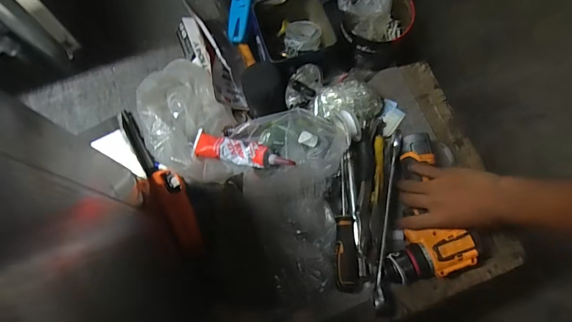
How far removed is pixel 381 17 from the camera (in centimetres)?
63.5

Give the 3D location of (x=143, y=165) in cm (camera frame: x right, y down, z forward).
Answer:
(-22.7, 0.7, 60.3)

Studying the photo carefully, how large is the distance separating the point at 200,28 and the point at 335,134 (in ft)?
0.895

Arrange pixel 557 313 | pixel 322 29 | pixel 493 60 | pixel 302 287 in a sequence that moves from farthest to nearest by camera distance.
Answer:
pixel 493 60
pixel 557 313
pixel 322 29
pixel 302 287

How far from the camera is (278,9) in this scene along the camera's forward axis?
68.1 cm

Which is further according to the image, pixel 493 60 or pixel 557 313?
pixel 493 60

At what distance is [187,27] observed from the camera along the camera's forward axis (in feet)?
2.148

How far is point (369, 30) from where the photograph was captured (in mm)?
633

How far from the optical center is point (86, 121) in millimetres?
668

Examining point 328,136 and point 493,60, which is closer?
point 328,136

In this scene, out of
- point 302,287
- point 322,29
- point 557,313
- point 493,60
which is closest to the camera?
point 302,287

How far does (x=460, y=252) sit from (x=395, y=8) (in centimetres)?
41.7

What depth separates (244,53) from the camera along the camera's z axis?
62.9 cm

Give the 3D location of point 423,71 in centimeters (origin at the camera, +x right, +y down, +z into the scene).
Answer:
(24.7, -16.1, 68.0)

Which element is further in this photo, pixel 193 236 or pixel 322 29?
pixel 322 29

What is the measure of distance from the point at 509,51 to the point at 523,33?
100 mm

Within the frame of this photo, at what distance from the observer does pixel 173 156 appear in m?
0.591

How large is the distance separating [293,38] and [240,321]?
47.0cm

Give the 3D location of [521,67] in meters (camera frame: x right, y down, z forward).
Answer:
(1.037, -0.411, 1.665)

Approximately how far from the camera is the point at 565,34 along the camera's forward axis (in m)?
1.623

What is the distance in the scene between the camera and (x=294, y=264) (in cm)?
55.4

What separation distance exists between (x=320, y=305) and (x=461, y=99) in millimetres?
1192

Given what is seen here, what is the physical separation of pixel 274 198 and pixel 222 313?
198 mm
